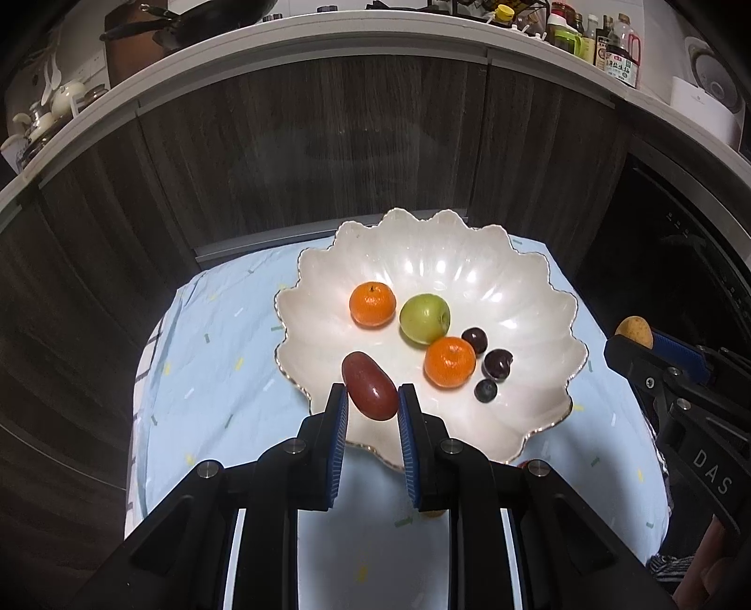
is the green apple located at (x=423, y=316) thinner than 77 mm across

yep

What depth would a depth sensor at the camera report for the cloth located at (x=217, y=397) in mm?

I'd say 257 mm.

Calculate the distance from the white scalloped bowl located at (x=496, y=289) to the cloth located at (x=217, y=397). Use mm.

330 mm or so.

